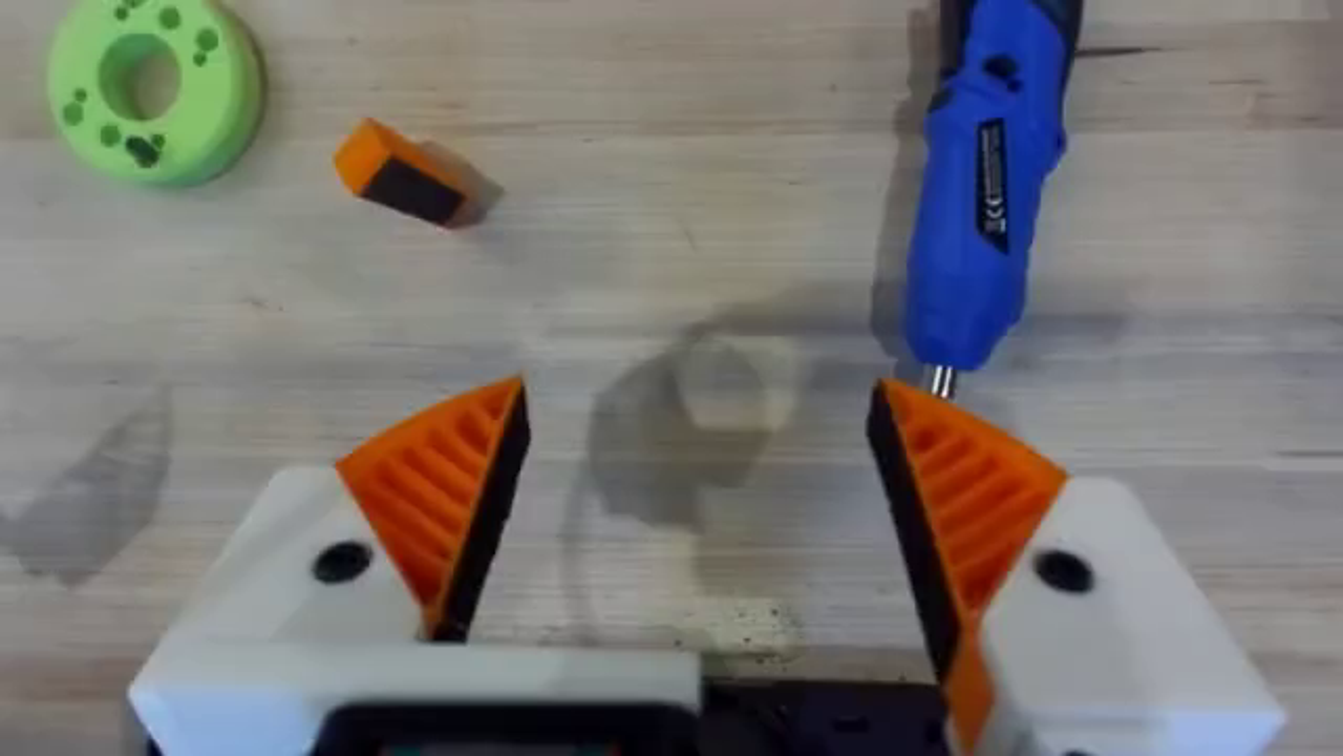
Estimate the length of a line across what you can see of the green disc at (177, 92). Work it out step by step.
Real span ≈ 9.0 cm
Edge pixels: (49, 92), (263, 92)
Span in the image = 263 - 49 = 214 px
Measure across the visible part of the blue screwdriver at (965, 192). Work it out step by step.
Real span ≈ 4.5 cm
Edge pixels: (921, 187), (1040, 202)
Span in the image = sqrt((1040 - 921)^2 + (202 - 187)^2) = 120 px
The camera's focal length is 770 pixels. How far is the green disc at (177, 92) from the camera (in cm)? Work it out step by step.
Distance = focal length * real span / span in the image = 770 * 9.0 / 214 = 32.4 cm
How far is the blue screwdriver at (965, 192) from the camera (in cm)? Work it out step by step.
Distance = focal length * real span / span in the image = 770 * 4.5 / 120 = 28.9 cm
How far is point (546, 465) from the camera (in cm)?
35.0
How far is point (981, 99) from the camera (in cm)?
29.6
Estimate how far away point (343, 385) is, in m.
0.35
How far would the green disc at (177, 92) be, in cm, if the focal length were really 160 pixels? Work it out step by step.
Distance = focal length * real span / span in the image = 160 * 9.0 / 214 = 6.7 cm
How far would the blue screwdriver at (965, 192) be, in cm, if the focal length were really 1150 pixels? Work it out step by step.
Distance = focal length * real span / span in the image = 1150 * 4.5 / 120 = 43.1 cm
